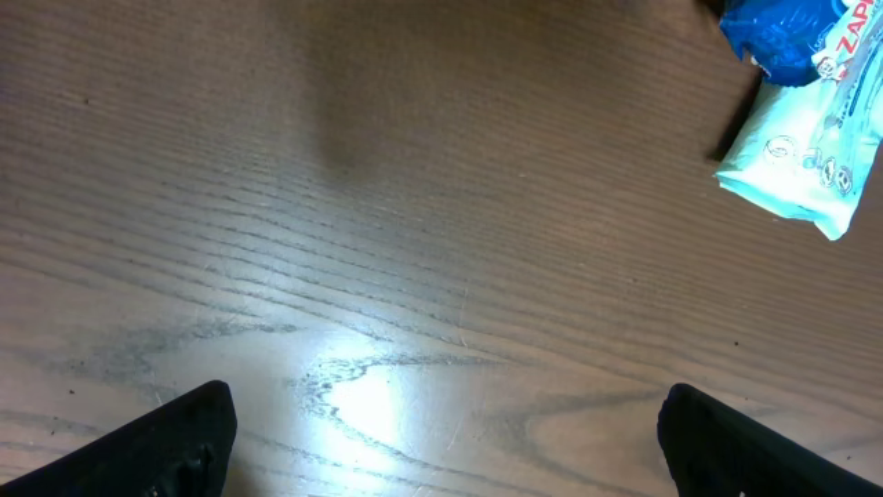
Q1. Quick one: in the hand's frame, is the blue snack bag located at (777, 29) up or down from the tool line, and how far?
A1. up by 7.3 centimetres

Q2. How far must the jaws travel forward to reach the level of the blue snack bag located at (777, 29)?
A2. ~12.6 centimetres

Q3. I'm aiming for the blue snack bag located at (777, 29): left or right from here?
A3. right

